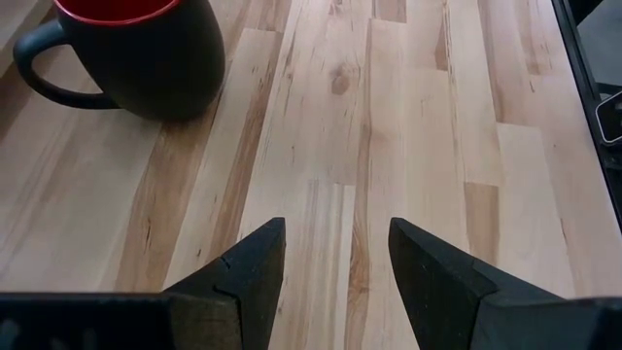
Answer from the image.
What distance along the pointing axis separates the jaws from the black mug in inches? Leave out the unit. -> 4.7
Gripper needs to face the black mug. What's the shift across and up/down in inches? -> left: 4.6, then up: 2.7
